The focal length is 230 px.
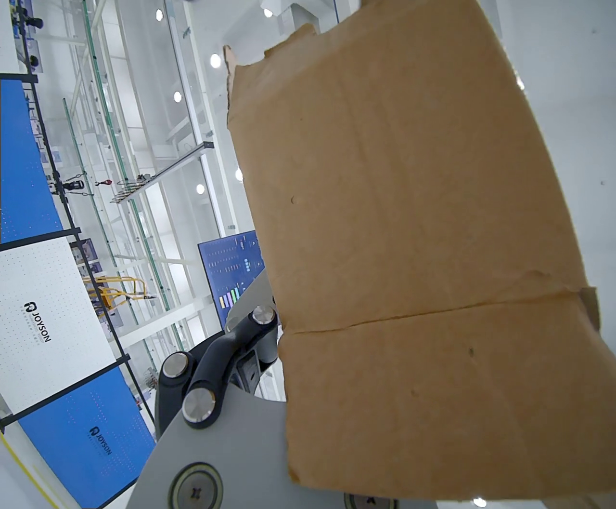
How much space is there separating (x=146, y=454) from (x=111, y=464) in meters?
0.351

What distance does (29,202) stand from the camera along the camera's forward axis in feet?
6.294

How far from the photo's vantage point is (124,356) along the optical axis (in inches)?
96.65

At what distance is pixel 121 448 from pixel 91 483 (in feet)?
1.274

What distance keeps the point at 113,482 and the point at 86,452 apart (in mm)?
531

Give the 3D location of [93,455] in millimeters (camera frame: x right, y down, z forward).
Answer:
(-1905, 2005, 2204)

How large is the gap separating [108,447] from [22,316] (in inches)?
62.14

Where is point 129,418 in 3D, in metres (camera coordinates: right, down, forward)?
(-1.671, 1.761, 2.461)

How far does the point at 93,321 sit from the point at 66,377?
0.523m

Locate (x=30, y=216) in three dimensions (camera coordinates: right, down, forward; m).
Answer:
(-2.199, -0.343, 1.932)

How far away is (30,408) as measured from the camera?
1887 mm

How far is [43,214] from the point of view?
1997mm

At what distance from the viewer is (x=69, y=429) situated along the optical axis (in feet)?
6.831

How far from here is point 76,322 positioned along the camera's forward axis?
7.106 ft

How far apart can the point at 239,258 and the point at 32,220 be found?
2145 millimetres

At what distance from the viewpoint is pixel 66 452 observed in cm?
204.9

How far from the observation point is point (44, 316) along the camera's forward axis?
2.009 metres

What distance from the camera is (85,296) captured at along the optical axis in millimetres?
2230
